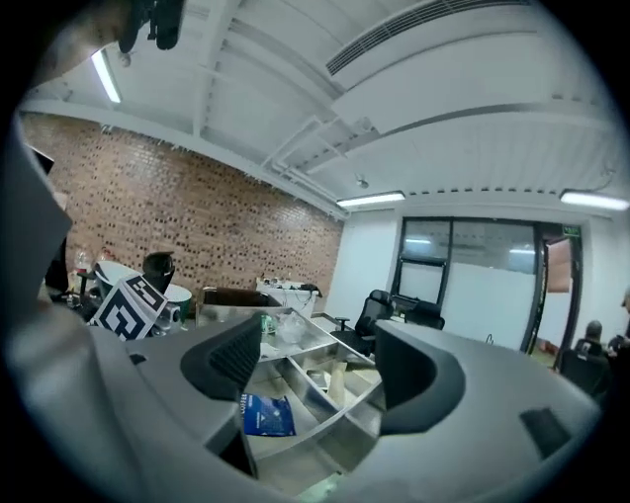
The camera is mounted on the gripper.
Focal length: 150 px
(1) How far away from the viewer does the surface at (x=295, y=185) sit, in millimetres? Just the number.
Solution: 2576
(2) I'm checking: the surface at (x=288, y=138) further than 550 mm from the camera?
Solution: Yes
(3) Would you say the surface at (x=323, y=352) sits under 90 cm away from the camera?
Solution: Yes
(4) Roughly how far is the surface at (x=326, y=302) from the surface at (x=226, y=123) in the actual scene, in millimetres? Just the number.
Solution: 3920
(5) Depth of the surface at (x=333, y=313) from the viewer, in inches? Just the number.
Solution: 129.0
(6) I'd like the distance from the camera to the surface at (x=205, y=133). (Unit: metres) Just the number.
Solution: 1.625
